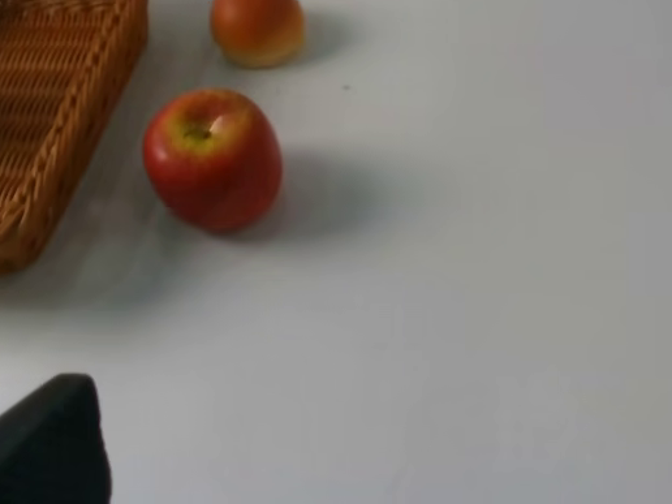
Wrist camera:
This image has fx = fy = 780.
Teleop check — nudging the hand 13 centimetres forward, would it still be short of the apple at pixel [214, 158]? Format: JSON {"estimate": true}
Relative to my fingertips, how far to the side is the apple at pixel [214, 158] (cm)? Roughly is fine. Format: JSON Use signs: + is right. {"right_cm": -9}
